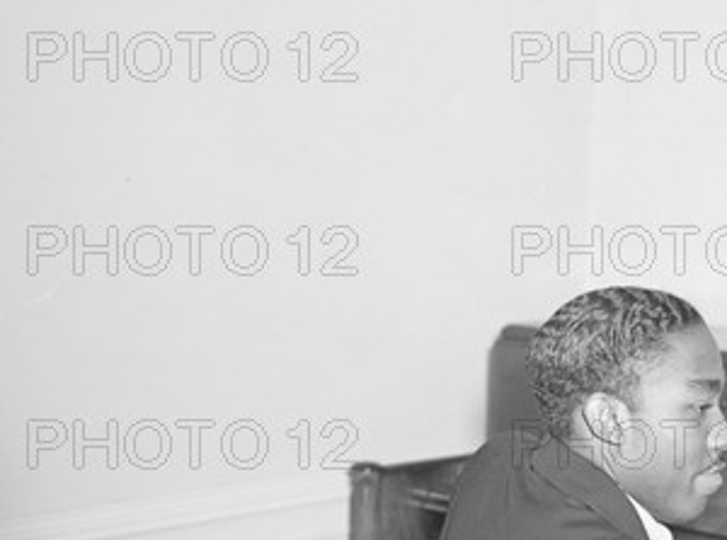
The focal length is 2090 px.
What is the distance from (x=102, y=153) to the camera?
425 centimetres

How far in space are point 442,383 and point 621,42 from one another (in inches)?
36.7

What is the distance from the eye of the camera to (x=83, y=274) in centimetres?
422

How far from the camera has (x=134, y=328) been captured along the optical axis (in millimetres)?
4337

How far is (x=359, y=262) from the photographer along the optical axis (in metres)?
4.74

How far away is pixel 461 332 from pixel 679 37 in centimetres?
86

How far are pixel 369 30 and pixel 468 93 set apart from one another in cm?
33

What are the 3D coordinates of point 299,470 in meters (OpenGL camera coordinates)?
(-0.14, -0.45, -4.68)

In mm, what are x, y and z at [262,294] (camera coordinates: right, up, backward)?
(-221, -53, -4576)

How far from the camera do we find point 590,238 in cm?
516

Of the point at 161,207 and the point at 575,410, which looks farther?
the point at 161,207

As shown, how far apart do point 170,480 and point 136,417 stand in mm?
171

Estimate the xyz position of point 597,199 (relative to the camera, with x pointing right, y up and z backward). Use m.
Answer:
(0.57, 0.17, -5.17)

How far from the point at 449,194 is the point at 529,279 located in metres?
0.34

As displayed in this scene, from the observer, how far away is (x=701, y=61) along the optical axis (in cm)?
495

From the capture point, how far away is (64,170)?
4.18 metres

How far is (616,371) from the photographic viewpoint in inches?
126

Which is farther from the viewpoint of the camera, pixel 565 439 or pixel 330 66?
pixel 330 66

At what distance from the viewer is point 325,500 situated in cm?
473

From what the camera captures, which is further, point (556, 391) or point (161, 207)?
point (161, 207)

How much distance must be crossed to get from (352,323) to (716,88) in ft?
3.34
